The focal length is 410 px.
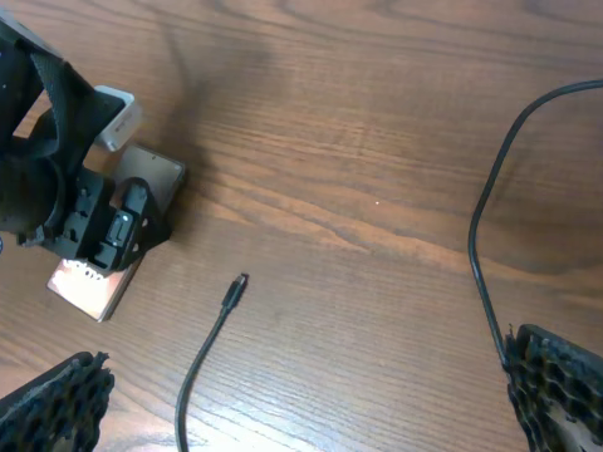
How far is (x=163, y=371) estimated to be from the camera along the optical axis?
0.340m

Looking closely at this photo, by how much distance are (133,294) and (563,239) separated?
0.356 meters

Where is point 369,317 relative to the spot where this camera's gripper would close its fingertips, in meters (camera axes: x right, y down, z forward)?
(0.056, 0.036, 0.224)

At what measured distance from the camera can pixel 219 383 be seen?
0.328m

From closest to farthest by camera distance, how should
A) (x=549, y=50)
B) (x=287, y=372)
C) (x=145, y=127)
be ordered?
(x=287, y=372)
(x=549, y=50)
(x=145, y=127)

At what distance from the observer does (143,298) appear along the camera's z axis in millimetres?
363

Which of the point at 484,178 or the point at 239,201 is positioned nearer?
the point at 484,178

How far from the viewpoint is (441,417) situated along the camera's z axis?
0.289 metres

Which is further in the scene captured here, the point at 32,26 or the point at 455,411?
the point at 32,26

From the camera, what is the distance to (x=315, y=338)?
323mm

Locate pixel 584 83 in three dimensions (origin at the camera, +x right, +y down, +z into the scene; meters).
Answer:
(0.232, -0.117, 0.336)

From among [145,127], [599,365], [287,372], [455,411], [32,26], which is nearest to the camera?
[599,365]

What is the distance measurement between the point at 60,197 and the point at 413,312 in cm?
26.8

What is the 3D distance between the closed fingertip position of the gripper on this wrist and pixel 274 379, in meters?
0.242

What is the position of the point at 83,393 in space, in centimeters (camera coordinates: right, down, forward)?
(-4.6, 3.6, 8.5)

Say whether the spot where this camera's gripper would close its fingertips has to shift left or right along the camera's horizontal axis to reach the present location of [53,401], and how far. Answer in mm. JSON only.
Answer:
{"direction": "left", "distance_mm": 44}

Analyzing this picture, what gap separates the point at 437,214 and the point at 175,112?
27.3cm

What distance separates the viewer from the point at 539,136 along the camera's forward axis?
1.087ft

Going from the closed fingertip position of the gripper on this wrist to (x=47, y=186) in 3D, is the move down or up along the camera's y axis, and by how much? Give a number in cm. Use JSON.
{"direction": "up", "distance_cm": 6.1}

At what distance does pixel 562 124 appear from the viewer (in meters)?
0.330

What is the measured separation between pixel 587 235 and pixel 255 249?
0.256m

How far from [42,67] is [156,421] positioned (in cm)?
27.3

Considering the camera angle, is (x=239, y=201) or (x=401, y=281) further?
(x=239, y=201)

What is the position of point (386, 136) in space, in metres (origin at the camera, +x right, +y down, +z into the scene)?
(0.074, -0.078, 0.358)

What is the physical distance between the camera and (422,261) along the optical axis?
322mm

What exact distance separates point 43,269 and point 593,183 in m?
0.489

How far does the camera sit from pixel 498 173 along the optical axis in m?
0.329
